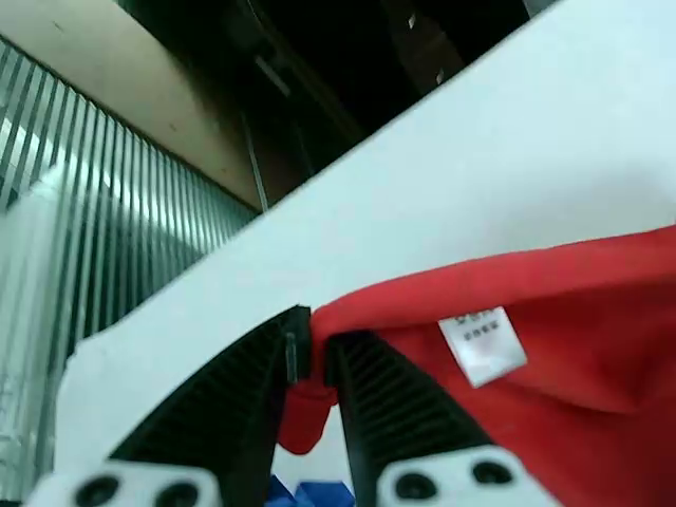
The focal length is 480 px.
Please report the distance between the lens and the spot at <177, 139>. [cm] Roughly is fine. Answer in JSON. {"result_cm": 141}
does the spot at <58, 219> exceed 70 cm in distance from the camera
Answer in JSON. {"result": true}
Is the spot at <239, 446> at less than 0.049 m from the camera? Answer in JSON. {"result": false}
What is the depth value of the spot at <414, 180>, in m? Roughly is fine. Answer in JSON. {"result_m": 0.43}
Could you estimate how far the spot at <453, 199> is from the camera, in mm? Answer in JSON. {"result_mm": 400}
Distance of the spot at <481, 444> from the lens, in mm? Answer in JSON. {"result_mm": 84}
